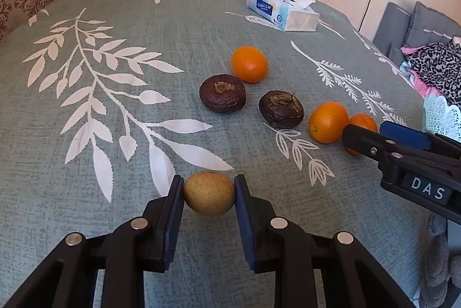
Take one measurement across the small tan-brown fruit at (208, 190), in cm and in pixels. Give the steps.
Actual size ≈ 2.4 cm
Endpoints: (208, 171), (208, 216)
Size in pixels = 216 - 171 = 45 px
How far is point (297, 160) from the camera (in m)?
0.17
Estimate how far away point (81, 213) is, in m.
0.12
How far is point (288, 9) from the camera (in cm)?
31.9
